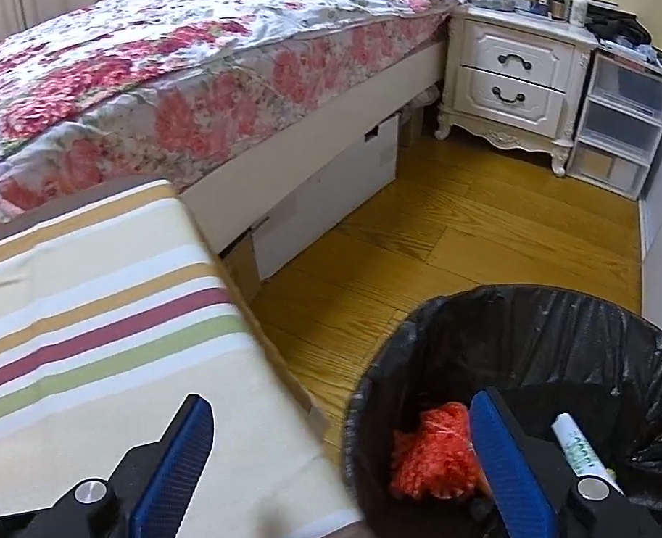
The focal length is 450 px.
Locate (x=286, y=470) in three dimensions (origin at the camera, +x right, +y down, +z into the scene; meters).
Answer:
(-0.016, 0.069, 0.142)

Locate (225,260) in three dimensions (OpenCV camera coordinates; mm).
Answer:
(-217, -18, 905)

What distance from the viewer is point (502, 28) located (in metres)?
1.30

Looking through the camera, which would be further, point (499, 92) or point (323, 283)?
point (499, 92)

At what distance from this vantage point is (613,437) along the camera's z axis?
0.876 ft

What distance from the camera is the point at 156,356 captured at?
0.18m

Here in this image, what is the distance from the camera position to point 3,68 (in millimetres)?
717

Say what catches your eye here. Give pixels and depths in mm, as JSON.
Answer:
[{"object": "white nightstand", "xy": [516, 85], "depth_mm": 1399}, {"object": "black-lined trash bin", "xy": [552, 324], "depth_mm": 304}, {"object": "flowered bed", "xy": [190, 56], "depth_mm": 622}, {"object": "striped mattress", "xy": [45, 324], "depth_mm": 192}]

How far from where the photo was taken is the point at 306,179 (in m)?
1.03

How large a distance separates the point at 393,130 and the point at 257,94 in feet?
2.25

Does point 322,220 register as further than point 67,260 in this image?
Yes

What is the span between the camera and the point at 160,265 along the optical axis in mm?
223

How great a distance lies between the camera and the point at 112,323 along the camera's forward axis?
7.58 inches

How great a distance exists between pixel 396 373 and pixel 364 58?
37.71 inches

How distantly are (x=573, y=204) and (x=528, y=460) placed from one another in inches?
61.00

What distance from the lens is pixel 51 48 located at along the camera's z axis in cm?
76.4

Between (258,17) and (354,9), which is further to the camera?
(354,9)

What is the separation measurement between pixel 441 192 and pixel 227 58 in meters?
0.92
